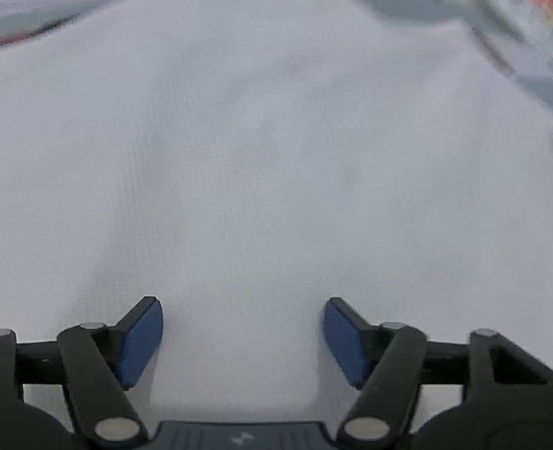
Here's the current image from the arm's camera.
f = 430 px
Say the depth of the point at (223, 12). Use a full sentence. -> The point at (223, 12) sits 23.0 cm from the camera.
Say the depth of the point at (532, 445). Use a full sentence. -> The point at (532, 445) sits 5.3 cm from the camera.
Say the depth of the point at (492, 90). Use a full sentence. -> The point at (492, 90) sits 27.8 cm from the camera.
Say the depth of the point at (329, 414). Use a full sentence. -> The point at (329, 414) sits 13.4 cm from the camera.
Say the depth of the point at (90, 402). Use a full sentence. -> The point at (90, 402) sits 6.7 cm from the camera.
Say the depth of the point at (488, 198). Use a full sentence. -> The point at (488, 198) sits 21.3 cm from the camera.
